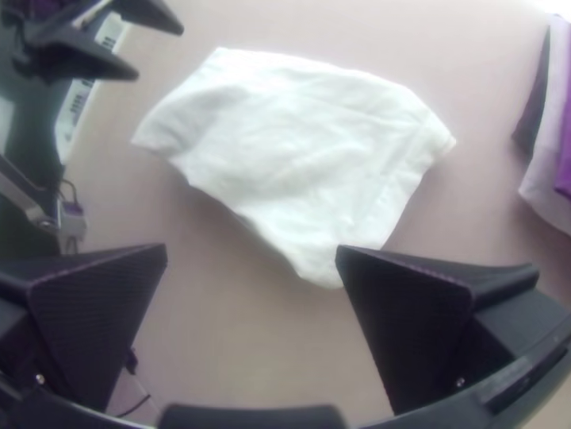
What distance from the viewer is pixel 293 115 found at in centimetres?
19.9

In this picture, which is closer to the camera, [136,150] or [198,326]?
[198,326]

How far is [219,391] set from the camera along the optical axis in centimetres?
28.4

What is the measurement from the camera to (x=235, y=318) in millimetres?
282

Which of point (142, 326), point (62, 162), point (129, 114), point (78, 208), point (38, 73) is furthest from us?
point (62, 162)

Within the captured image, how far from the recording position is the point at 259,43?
0.980 feet

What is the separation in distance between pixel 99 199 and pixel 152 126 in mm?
325

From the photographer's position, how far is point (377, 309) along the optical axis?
0.260ft

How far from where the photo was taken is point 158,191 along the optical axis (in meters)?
0.36

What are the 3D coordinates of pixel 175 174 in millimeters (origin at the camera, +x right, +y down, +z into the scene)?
(-149, -53, 348)

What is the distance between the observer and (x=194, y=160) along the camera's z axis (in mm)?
232

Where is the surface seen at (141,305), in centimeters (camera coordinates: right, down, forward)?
(-4.9, 3.3, 8.2)

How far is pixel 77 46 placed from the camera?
0.12 m

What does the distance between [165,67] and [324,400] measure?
54.2cm

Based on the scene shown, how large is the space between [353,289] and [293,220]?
0.348 ft

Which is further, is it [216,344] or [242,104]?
[216,344]

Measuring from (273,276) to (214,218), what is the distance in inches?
3.90

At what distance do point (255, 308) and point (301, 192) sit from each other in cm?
14.2

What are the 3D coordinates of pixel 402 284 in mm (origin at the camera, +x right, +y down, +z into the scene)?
(32, 20, 68)

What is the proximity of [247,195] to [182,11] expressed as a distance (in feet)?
1.52

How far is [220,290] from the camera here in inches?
11.59

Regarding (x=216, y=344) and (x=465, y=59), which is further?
(x=216, y=344)

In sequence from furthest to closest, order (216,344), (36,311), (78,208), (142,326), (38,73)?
(78,208)
(142,326)
(216,344)
(38,73)
(36,311)
